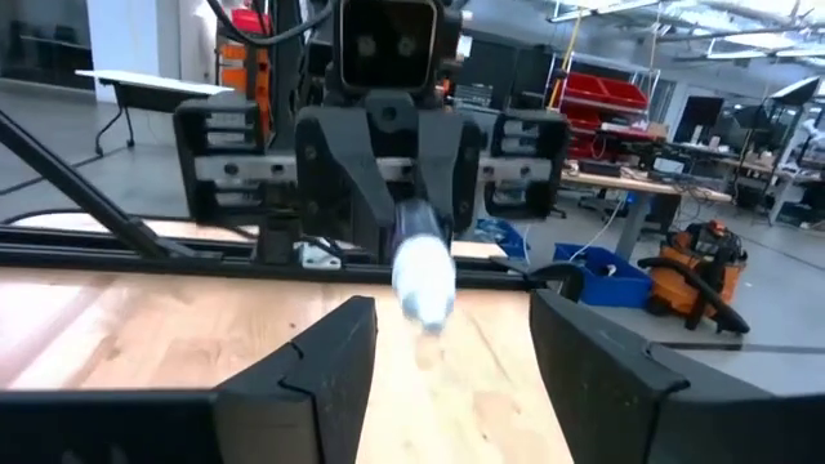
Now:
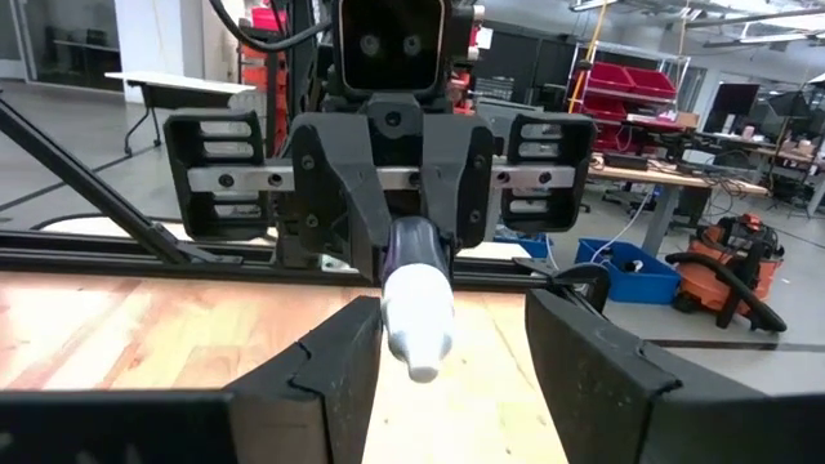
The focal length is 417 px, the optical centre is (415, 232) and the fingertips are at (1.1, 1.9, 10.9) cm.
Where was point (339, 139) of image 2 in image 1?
[341, 131]
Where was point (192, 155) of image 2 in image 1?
[197, 145]
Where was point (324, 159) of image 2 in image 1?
[326, 149]
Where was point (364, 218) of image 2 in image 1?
[368, 201]
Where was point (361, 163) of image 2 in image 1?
[362, 153]
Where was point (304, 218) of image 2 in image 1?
[306, 205]
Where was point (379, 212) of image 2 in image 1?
[382, 195]
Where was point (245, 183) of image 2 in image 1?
[248, 172]
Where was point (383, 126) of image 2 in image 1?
[380, 121]
